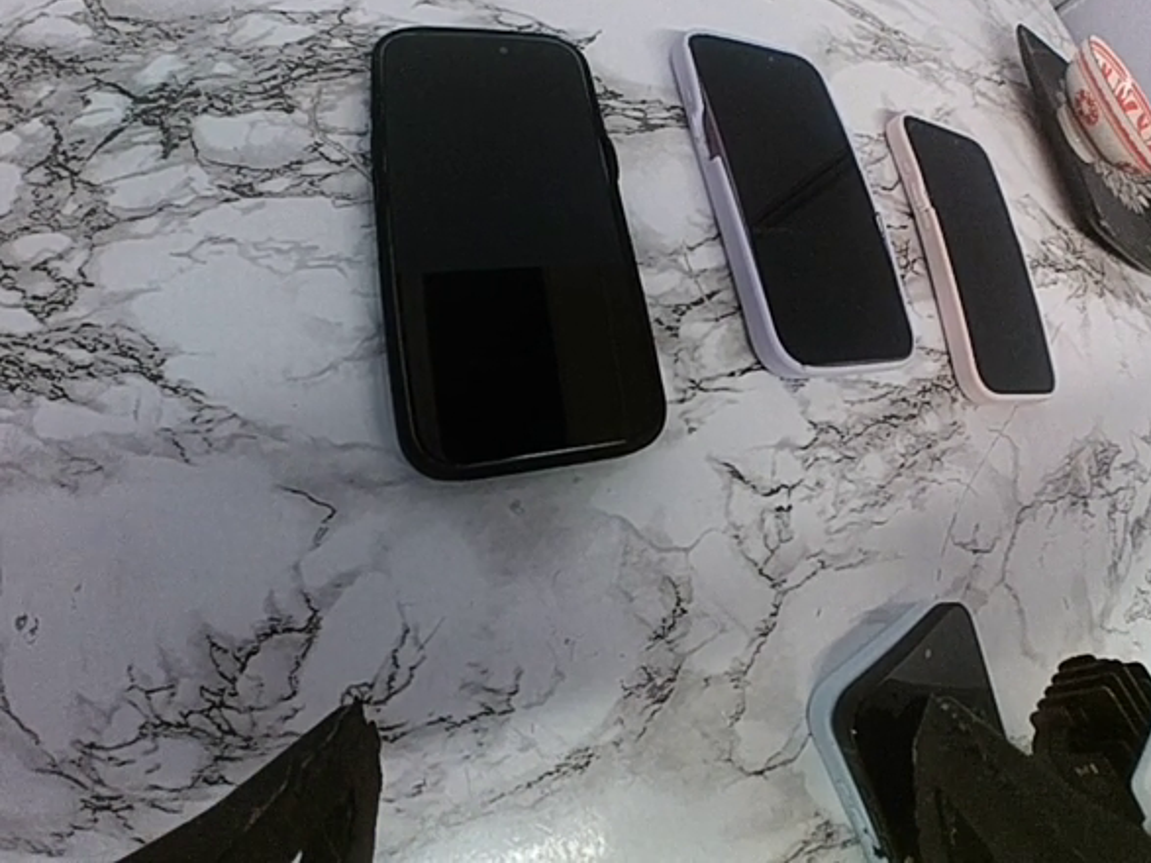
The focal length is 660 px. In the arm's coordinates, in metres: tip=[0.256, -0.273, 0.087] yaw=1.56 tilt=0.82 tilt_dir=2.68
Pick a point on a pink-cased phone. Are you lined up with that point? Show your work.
Pink-cased phone: at (979, 255)
Spot straight below the gripper: (519, 686)
Error right in the picture ≈ 0.207 m
Error up in the picture ≈ 0.170 m
Picture right, in the arm's axes = (cos(yaw), sin(yaw)) = (cos(1.56), sin(1.56)) = (0.011, 1.000)
Picture up, in the arm's axes = (-sin(yaw), cos(yaw)) = (-1.000, 0.011)
Move = error right × picture right + error up × picture up = 0.207 × (0.011, 1.000) + 0.170 × (-1.000, 0.011) = (-0.168, 0.209) m
New position = tip + move = (0.256, -0.273) + (-0.168, 0.209) = (0.088, -0.064) m
Distance to move = √((-0.168)² + 0.209²) = 0.268 m
Lined up (within 0.02 m)? 0.268 ≥ 0.02, so no
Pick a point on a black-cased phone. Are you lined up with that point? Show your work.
Black-cased phone: at (512, 246)
Spot straight below the gripper: (519, 686)
Error right in the picture ≈ -0.008 m
Error up in the picture ≈ 0.121 m
Picture right, in the arm's axes = (cos(yaw), sin(yaw)) = (cos(1.56), sin(1.56)) = (0.011, 1.000)
Picture up, in the arm's axes = (-sin(yaw), cos(yaw)) = (-1.000, 0.011)
Move = error right × picture right + error up × picture up = -0.008 × (0.011, 1.000) + 0.121 × (-1.000, 0.011) = (-0.121, -0.007) m
New position = tip + move = (0.256, -0.273) + (-0.121, -0.007) = (0.135, -0.280) m
Distance to move = √((-0.121)² + (-0.007)²) = 0.121 m
Lined up (within 0.02 m)? 0.121 ≥ 0.02, so no
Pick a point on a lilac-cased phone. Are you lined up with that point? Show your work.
Lilac-cased phone: at (795, 197)
Spot straight below the gripper: (519, 686)
Error right in the picture ≈ 0.094 m
Error up in the picture ≈ 0.165 m
Picture right, in the arm's axes = (cos(yaw), sin(yaw)) = (cos(1.56), sin(1.56)) = (0.011, 1.000)
Picture up, in the arm's axes = (-sin(yaw), cos(yaw)) = (-1.000, 0.011)
Move = error right × picture right + error up × picture up = 0.094 × (0.011, 1.000) + 0.165 × (-1.000, 0.011) = (-0.164, 0.096) m
New position = tip + move = (0.256, -0.273) + (-0.164, 0.096) = (0.092, -0.177) m
Distance to move = √((-0.164)² + 0.096²) = 0.190 m
Lined up (within 0.02 m)? 0.190 ≥ 0.02, so no
